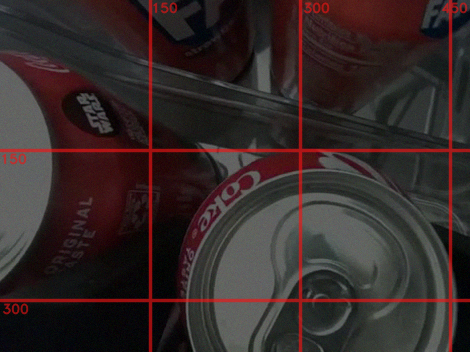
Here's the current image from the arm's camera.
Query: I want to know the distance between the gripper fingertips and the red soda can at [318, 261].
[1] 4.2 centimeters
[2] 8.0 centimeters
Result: [1]
